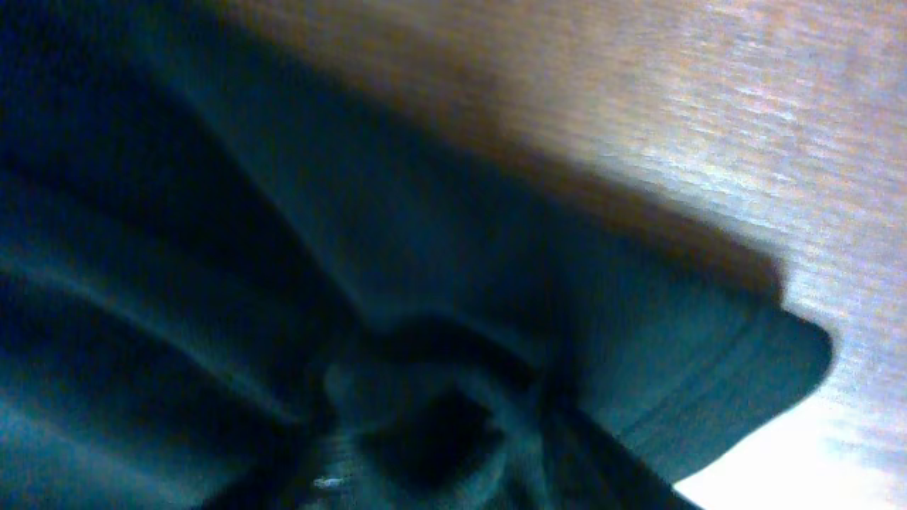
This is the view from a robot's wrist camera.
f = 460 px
Input: To get my fingers lined up with the fabric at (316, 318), which way and how far do I move sideways in inches? Roughly is fine.
Output: Left by 1 in.
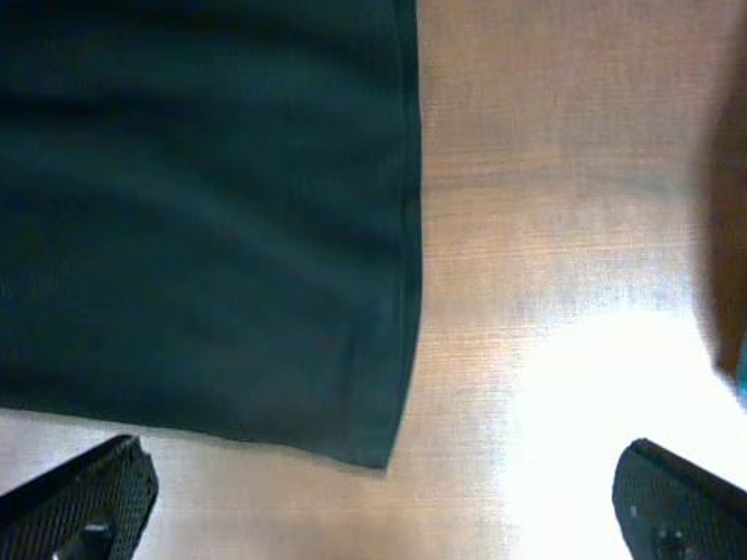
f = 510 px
Input: To get my fingers lined up with the fabric at (157, 243), which way and how far do I move sideways in inches? Roughly is fine.
Output: Left by 5 in.
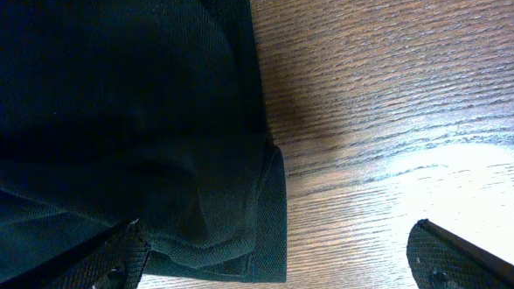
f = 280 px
Input: To get my fingers lined up with the fabric at (135, 141), which way and how far do I move sideways in inches? Roughly is fine.
Output: Left by 3 in.
